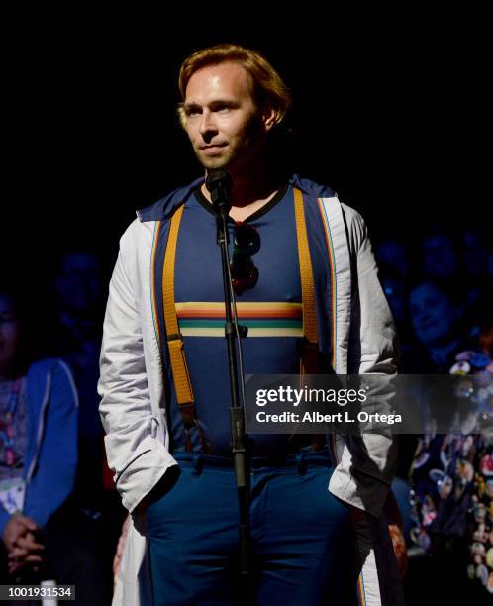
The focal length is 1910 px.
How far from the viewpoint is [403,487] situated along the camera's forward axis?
7.63 m

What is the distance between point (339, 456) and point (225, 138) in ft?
2.61

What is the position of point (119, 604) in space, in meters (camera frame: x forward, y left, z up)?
(4.48, 0.30, -0.71)

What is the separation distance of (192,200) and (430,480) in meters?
2.97

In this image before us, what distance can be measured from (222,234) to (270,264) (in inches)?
15.5

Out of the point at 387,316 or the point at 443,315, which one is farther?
the point at 443,315

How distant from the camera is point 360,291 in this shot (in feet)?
14.8

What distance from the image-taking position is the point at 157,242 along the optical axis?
454 centimetres

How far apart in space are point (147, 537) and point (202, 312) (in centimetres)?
53

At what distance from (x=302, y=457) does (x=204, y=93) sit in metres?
0.92

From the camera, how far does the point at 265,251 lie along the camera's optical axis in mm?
4418

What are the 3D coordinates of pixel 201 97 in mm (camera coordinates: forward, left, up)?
(4523, 107, 487)

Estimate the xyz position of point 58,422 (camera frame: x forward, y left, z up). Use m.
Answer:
(7.23, 0.71, -0.45)

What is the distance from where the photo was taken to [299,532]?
4133 mm

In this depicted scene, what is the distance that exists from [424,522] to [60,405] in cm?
147

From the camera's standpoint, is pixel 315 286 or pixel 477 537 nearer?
pixel 315 286

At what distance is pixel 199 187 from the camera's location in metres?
4.75

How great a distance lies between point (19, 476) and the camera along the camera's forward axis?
281 inches

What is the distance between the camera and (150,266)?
14.7 ft

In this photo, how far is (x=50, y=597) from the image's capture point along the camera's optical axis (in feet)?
21.7
